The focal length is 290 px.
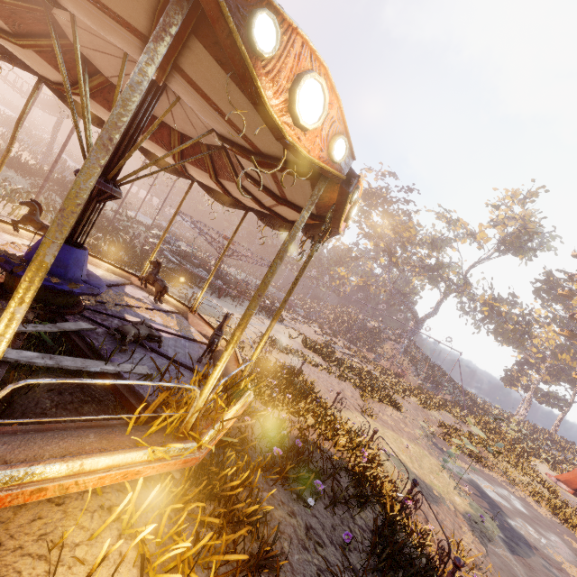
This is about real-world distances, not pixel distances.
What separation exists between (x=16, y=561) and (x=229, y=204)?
782cm

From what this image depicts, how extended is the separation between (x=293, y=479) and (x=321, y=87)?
5.84 metres

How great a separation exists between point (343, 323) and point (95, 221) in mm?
44436

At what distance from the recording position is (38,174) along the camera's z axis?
72.0 ft

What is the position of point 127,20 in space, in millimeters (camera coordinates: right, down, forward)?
(-1304, -2174, 2338)

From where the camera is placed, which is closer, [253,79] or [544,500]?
[253,79]

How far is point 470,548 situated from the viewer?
7.60m

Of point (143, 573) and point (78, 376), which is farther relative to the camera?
point (78, 376)

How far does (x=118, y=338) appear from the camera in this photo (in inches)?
175

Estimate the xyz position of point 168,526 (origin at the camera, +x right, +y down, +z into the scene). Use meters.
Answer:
(-1.21, 2.40, 2.90)

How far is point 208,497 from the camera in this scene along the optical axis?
365 cm

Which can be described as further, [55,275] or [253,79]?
[55,275]

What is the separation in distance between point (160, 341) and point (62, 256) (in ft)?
6.67

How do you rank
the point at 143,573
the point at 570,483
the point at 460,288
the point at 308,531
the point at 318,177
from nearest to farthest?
1. the point at 143,573
2. the point at 318,177
3. the point at 308,531
4. the point at 570,483
5. the point at 460,288

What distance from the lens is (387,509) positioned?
18.3 feet

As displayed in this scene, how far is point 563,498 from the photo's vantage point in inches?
744

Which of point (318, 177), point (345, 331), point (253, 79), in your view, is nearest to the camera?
point (253, 79)

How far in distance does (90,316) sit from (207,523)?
3825 millimetres

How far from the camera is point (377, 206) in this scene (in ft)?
148

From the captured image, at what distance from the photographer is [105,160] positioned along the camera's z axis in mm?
1848

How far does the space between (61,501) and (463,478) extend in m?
16.2

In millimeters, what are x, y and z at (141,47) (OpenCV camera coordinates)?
(-1342, -2196, 2627)

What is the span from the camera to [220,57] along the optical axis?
2.24 metres
